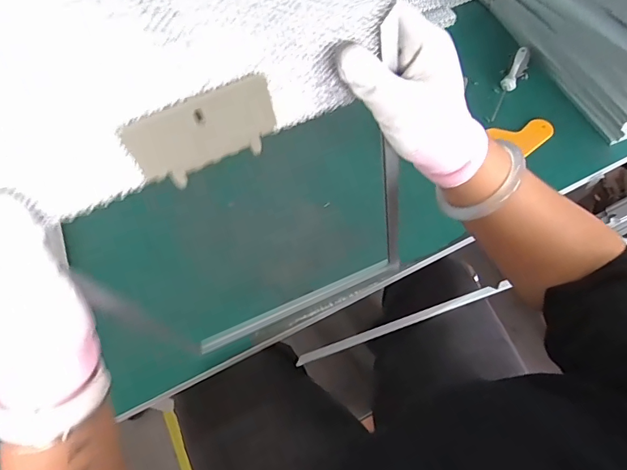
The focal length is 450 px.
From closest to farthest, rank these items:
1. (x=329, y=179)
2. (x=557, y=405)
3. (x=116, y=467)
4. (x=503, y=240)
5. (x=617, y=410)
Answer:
(x=617, y=410), (x=557, y=405), (x=116, y=467), (x=503, y=240), (x=329, y=179)

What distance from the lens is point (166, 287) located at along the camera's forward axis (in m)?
0.75

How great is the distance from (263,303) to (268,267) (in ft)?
0.20

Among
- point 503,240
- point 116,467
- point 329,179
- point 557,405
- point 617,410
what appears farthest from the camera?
point 329,179

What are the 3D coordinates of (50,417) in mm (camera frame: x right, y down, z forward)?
(-159, 110, 288)

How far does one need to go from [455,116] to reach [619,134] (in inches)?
18.16

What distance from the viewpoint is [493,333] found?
2.198 ft

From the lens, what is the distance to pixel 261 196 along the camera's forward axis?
73.3 cm

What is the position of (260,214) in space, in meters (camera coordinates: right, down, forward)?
(-0.084, -0.034, 0.740)

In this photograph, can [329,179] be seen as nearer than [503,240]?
No

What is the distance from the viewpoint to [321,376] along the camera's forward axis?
3.751ft

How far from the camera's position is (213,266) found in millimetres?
756

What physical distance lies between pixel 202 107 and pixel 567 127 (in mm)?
646

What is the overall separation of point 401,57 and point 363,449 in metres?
0.29

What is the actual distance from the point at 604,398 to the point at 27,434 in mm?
354

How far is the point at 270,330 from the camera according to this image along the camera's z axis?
1.850 ft

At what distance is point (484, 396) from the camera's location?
385mm

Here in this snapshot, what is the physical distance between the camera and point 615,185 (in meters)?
1.16

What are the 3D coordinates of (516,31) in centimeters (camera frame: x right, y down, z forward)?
(34.3, -34.3, 73.1)

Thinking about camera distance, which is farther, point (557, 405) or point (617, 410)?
point (557, 405)

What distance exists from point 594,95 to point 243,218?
22.46 inches

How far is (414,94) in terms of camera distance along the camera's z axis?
0.941ft

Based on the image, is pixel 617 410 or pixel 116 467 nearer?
pixel 617 410
